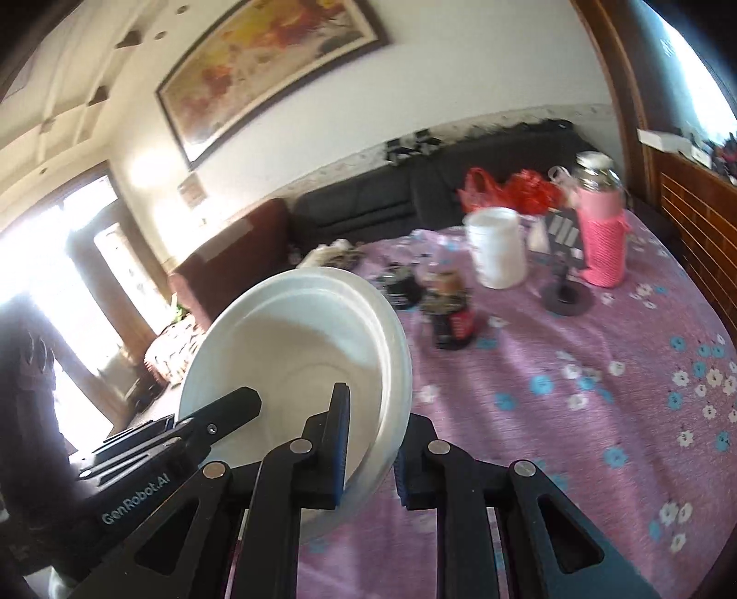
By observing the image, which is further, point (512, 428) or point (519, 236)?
point (519, 236)

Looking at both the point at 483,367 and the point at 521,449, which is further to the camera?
the point at 483,367

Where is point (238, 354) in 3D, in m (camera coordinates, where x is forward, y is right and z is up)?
(0.159, -0.076, -0.022)

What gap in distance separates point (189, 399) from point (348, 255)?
59.4cm

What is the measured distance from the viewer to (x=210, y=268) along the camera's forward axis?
1.324m

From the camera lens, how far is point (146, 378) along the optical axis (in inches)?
92.84

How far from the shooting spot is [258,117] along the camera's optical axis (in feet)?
4.919

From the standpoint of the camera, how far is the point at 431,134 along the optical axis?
51.11 inches

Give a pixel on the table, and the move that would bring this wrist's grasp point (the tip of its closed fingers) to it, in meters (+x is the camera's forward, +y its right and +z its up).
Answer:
(598,392), offset (0.079, 0.239, -0.040)

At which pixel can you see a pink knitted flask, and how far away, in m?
(600, 235), 0.260 m

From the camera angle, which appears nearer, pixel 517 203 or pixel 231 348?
pixel 231 348

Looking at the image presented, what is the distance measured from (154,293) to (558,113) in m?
4.028

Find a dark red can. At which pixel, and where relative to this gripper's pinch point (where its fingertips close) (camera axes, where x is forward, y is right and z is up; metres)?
(453, 318), offset (0.197, 0.105, 0.036)

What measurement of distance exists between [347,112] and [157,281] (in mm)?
2826

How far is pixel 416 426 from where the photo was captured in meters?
0.090

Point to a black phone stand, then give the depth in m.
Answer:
(564, 286), 0.340 m

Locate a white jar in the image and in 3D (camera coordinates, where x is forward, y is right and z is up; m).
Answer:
(494, 249), at (0.365, 0.187, 0.098)

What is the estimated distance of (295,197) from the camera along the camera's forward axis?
6.114 feet

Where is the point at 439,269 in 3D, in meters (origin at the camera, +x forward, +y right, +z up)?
(0.515, 0.142, 0.091)

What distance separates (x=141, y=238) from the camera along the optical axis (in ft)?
8.149

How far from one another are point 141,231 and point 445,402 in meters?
3.683

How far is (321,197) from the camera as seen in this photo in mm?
1618
